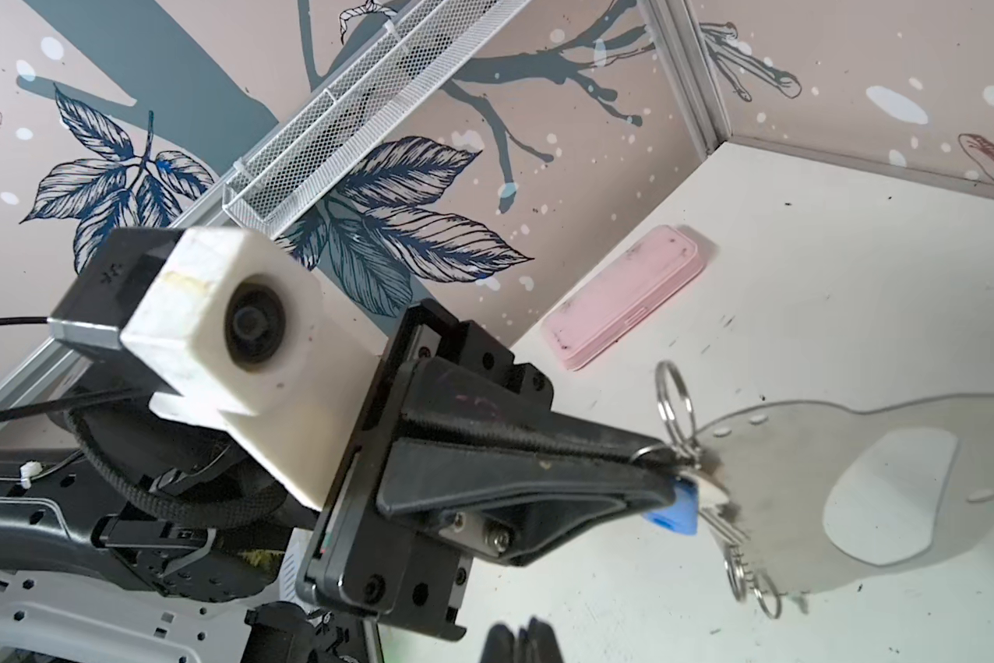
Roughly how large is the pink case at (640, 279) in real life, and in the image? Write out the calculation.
Actual size ≈ 20.2 cm
Edges: (554, 350), (690, 239)
Size in the image = √((690 − 554)² + (350 − 239)²) = 176 px
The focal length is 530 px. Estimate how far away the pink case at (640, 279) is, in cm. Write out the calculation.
Depth = focal length × actual size / size in the image = 530 × 20.2 / 176 = 60.8 cm
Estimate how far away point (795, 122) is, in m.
0.658
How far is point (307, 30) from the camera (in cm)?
56.2
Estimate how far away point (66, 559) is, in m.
0.271
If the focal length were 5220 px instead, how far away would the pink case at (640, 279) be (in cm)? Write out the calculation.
Depth = focal length × actual size / size in the image = 5220 × 20.2 / 176 = 599.1 cm
